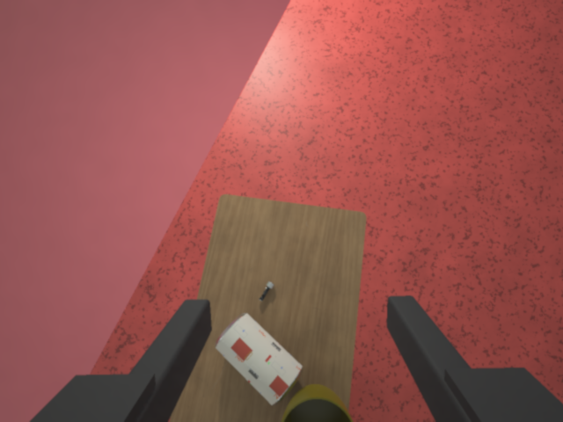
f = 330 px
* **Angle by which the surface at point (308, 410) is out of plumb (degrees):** 90
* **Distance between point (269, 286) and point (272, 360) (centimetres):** 12
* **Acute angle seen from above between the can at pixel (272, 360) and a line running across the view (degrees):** 42
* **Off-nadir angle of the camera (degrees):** 17
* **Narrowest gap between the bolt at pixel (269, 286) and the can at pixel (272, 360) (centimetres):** 3
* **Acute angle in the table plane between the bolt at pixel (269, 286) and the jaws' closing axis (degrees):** 56
